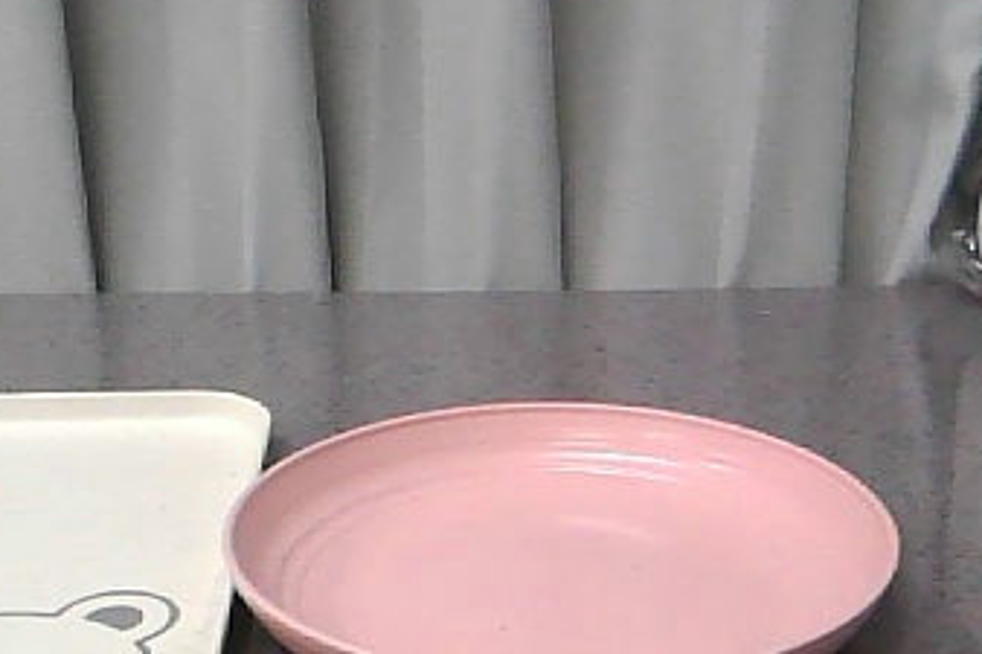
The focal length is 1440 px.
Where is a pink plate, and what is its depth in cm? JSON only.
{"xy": [559, 545], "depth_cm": 46.4}
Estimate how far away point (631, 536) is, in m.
0.470
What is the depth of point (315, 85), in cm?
76.3
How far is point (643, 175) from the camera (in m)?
0.799
